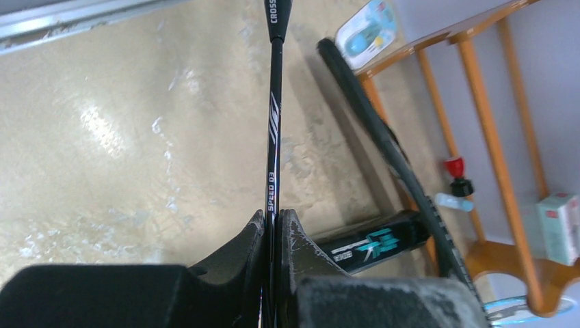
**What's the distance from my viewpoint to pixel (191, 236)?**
Maybe 33.4 cm.

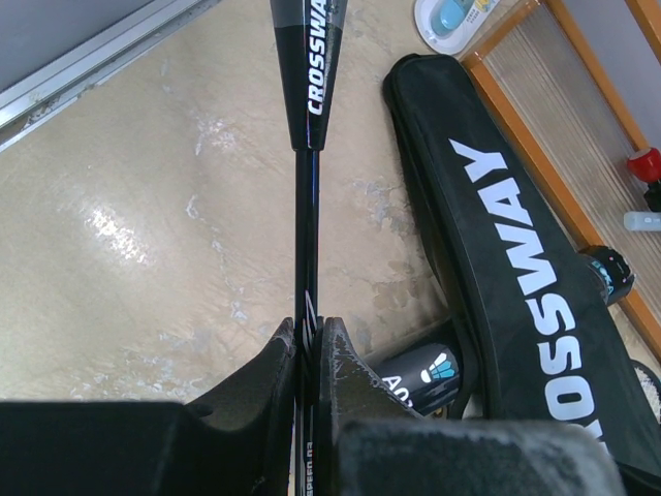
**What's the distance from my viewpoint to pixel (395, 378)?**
Maybe 33.3 cm.

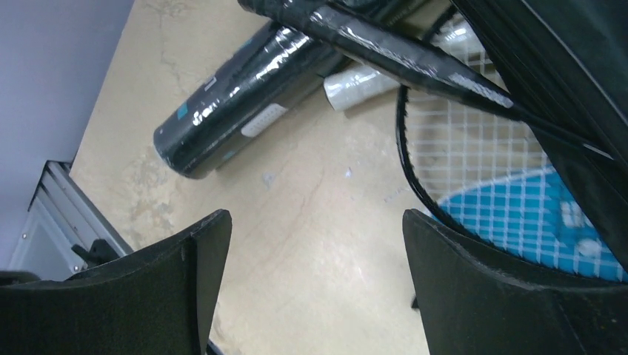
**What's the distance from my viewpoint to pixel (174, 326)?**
Maybe 9.1 cm.

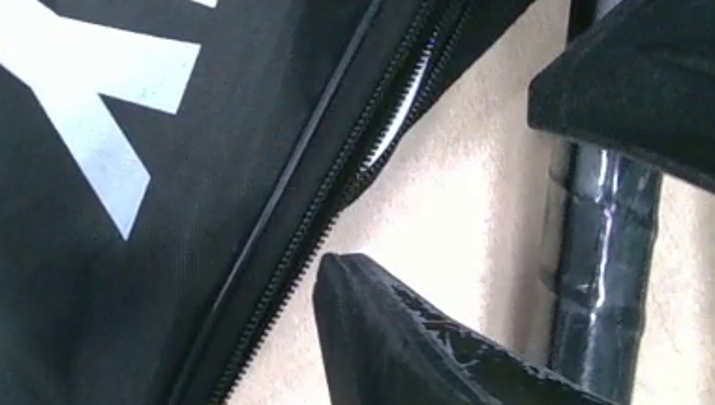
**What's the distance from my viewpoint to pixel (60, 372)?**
Maybe 17.0 cm.

